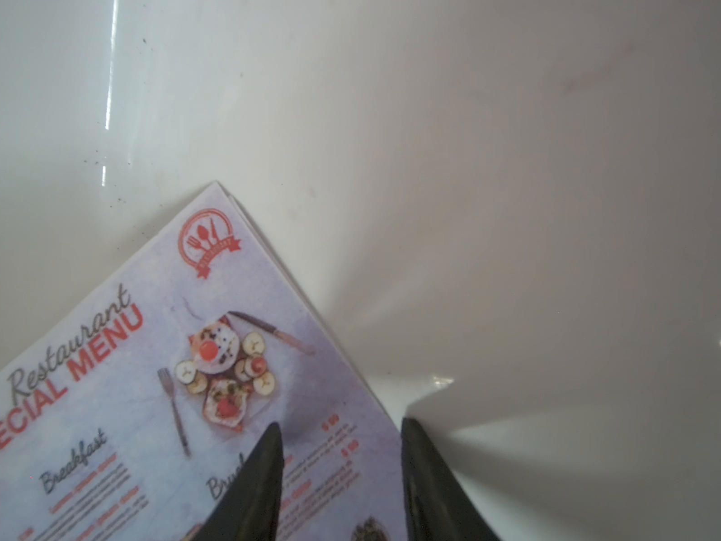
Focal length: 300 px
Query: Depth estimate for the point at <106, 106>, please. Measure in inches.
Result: Close to 4.5 in.
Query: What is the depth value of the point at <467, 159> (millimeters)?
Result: Looks like 64 mm.
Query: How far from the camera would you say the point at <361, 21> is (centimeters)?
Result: Its depth is about 6.7 cm.
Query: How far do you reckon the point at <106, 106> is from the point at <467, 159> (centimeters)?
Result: 14.0 cm or so.
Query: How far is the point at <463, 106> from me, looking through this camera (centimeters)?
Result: It's roughly 6.2 cm from the lens.
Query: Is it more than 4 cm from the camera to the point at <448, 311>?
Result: Yes.
